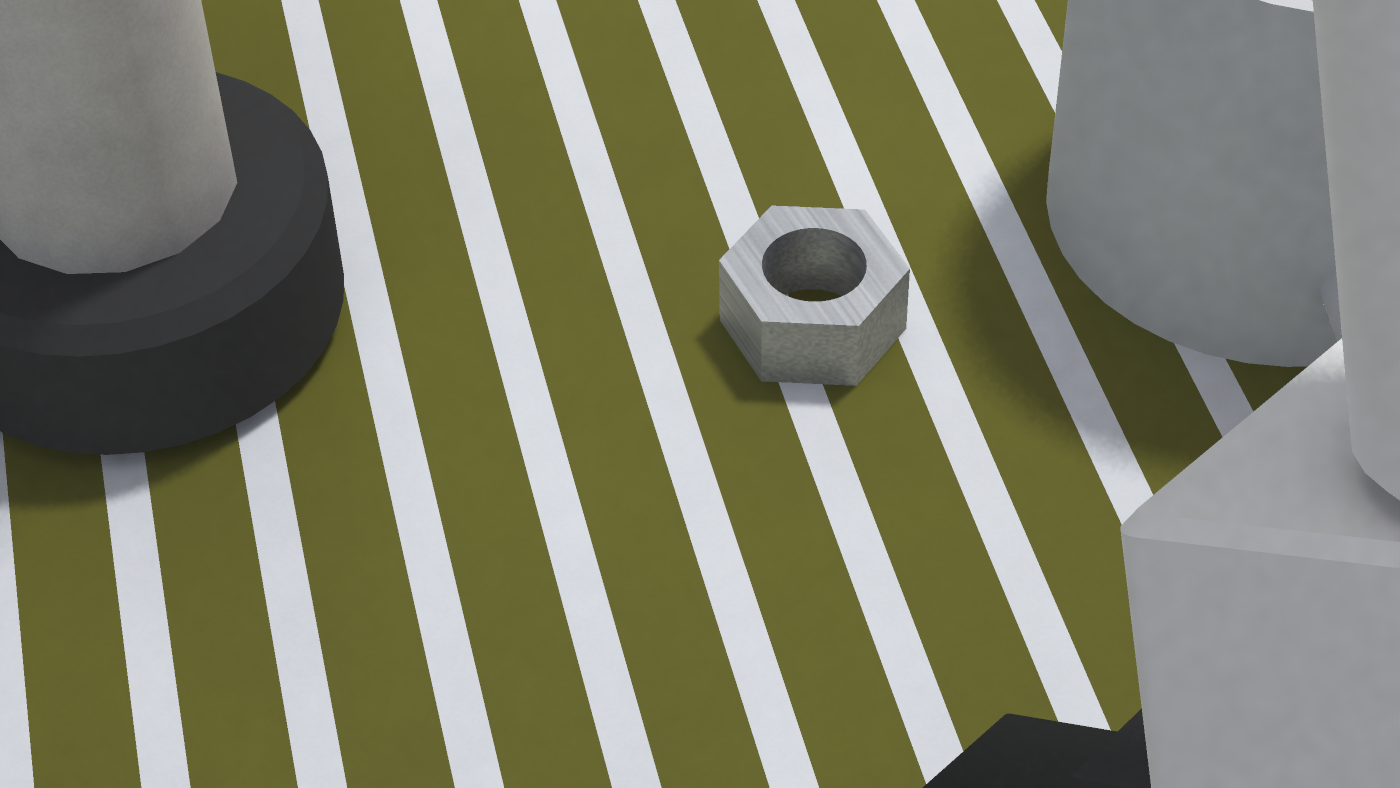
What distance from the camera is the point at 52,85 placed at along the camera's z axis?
447mm

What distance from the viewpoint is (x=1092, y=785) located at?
10.41 inches

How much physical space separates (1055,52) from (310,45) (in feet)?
0.54

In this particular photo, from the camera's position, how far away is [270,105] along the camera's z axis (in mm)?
512

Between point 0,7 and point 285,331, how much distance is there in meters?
0.09

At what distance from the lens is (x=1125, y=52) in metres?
0.48

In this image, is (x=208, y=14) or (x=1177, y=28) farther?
(x=208, y=14)

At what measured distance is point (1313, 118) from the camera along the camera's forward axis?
46.1cm

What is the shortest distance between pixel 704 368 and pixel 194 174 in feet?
0.34

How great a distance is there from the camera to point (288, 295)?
0.49m

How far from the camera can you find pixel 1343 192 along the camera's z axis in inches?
8.41

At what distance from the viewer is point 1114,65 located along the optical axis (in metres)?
0.48

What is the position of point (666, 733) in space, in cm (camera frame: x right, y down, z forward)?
(-0.6, 5.9, 45.1)

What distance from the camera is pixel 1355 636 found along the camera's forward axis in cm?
21.9

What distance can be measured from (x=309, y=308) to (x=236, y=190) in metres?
0.03

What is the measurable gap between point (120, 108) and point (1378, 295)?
293 millimetres

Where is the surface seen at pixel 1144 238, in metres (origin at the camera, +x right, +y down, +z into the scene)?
(0.085, -0.030, 0.500)

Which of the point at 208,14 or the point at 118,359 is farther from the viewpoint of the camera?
the point at 208,14

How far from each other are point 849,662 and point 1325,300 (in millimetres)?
116

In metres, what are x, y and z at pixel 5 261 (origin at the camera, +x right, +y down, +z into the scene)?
(-0.129, -0.025, 0.483)
